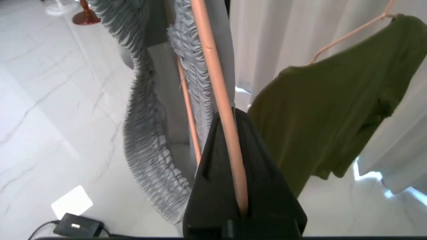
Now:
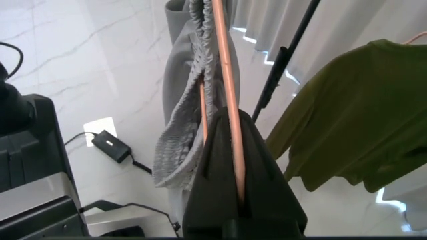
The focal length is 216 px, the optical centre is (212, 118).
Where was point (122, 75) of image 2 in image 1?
[72, 145]
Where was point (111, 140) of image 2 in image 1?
[76, 221]
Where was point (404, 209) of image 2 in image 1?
[380, 176]
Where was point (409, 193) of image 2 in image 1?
[380, 160]
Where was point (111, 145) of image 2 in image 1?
[78, 226]
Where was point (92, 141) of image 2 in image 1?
[54, 231]
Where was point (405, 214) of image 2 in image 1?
[383, 181]
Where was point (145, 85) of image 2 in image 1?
[100, 147]
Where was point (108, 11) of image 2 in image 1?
[39, 83]
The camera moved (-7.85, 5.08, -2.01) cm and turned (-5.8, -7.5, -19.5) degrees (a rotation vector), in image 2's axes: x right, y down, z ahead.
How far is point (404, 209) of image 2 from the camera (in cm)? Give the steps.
In image 1: (380, 176)
Lens distortion: small
With the camera's turn undone = (380, 176) rotated by (5.8, 7.5, 19.5) degrees = (394, 220)
Disparity in y = 220 - 209 = 11 px
Pixels from centre = 220 - 118 = 102 px
Depth = (focal length × move down - pixels from centre × move ahead) / disparity = (216 × 5.08 - 102 × (-2.01)) / 11 = (1097.28 - (-205.02)) / 11 = 1302.3 / 11 = 118.4 cm
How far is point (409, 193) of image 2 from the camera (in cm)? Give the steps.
In image 1: (380, 160)
Lens distortion: too large to triangulate
Depth ≈ 110.8 cm
